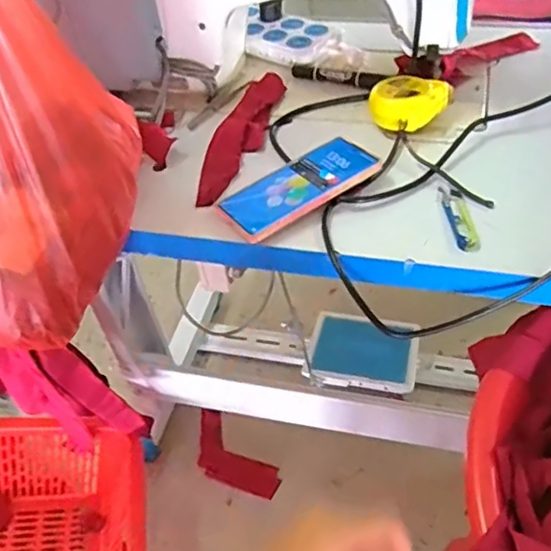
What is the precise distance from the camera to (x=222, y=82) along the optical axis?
0.78 meters

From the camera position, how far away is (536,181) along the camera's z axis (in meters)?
0.59

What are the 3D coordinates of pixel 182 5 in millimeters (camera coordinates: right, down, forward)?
(-107, -314, 699)

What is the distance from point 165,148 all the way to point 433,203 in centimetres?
30.8

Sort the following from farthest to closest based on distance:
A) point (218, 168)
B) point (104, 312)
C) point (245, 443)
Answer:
point (245, 443)
point (104, 312)
point (218, 168)

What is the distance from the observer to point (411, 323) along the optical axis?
1357mm

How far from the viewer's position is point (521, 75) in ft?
2.48

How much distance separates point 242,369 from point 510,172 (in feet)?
2.98

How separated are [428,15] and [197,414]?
0.92m

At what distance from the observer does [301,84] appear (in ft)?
2.56

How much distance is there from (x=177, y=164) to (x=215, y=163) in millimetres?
48

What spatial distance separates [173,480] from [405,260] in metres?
0.90

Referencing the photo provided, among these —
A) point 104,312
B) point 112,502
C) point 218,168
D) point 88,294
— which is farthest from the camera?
point 112,502

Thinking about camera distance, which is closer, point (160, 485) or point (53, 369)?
point (53, 369)

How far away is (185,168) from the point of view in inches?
27.21

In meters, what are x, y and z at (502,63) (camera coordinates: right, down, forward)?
(0.300, -0.279, 0.773)

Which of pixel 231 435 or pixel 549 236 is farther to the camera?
pixel 231 435

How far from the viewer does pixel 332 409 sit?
110.9 cm

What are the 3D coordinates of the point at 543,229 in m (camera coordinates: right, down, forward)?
(0.251, -0.043, 0.545)

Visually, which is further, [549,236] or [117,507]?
[117,507]

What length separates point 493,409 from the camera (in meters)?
0.53

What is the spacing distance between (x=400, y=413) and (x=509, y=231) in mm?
609

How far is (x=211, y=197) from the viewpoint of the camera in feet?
2.10
